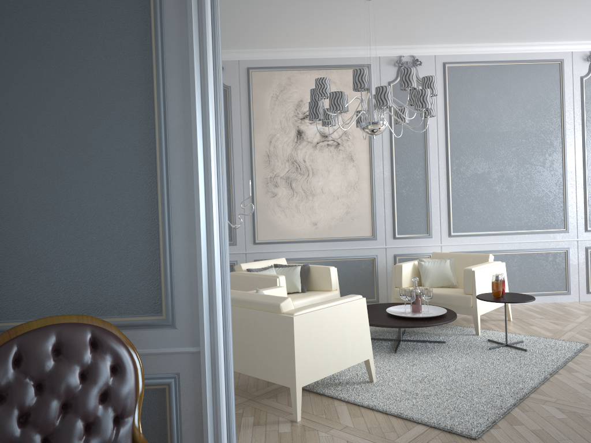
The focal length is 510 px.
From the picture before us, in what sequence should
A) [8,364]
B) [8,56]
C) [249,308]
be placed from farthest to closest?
[249,308] → [8,56] → [8,364]

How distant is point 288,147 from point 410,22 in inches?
66.3

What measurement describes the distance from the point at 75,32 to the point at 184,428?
53.2 inches

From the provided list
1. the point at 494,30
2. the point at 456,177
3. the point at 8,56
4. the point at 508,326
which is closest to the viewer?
the point at 8,56

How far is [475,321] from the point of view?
422 centimetres

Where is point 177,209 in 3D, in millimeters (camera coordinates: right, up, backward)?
(-389, 10, -1685)

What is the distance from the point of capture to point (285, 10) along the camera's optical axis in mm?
4229

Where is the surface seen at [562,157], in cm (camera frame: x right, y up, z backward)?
(284, 59, -544)

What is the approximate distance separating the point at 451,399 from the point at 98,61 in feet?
8.12

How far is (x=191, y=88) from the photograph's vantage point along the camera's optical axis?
1.67m

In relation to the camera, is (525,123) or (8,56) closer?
(8,56)

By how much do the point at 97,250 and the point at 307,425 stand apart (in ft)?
5.00

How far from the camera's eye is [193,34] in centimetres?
168

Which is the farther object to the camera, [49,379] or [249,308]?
[249,308]

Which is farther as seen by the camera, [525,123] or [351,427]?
[525,123]

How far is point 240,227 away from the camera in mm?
5326

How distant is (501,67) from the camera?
17.7 feet

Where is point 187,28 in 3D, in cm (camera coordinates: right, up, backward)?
(-35, 60, -168)

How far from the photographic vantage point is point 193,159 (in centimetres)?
168

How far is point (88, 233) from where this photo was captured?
5.50 feet

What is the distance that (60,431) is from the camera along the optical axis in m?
1.38

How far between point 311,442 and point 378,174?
3391mm

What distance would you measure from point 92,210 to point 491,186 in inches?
183
